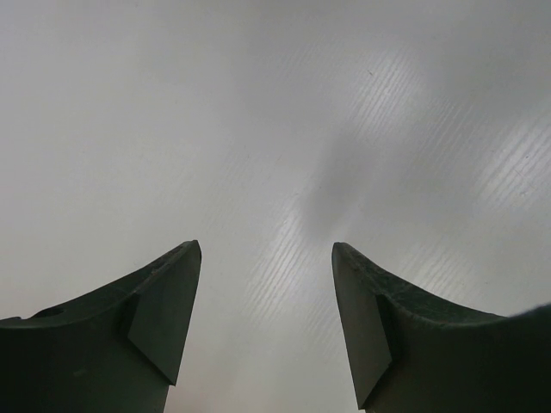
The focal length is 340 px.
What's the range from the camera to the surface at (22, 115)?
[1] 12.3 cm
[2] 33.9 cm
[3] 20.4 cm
2
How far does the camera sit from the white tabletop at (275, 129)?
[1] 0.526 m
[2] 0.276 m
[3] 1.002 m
2
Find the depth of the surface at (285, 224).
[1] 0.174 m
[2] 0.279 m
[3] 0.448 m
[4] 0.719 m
2
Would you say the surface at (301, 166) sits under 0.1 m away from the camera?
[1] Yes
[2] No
2
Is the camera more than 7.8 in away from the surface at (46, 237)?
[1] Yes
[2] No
1
